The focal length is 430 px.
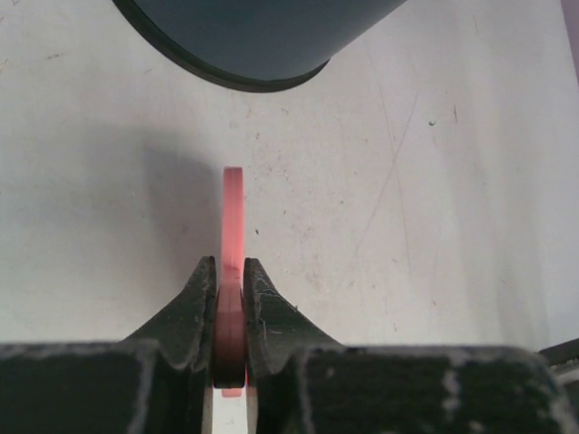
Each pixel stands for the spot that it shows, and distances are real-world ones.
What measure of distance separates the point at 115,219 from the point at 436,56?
397 millimetres

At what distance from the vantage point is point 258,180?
324 mm

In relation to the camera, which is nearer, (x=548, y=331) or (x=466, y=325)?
(x=466, y=325)

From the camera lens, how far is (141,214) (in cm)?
26.6

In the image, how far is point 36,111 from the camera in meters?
0.238

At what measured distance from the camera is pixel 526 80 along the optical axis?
59.8 cm

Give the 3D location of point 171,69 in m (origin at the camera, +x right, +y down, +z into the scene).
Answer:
(-0.084, -0.105, 0.296)

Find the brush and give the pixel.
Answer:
(231, 217)

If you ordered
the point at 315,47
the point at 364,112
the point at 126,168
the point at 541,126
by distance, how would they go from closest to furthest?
the point at 126,168 < the point at 315,47 < the point at 364,112 < the point at 541,126

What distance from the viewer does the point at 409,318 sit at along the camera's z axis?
1.296ft

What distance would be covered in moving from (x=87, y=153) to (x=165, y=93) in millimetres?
71

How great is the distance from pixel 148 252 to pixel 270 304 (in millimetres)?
183

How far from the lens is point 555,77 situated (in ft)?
2.131

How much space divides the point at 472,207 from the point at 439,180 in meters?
0.056

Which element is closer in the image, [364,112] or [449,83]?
[364,112]

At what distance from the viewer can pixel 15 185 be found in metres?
0.225

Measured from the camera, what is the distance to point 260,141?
33.0 cm

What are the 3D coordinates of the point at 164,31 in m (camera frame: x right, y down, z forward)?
(-0.084, -0.125, 0.278)
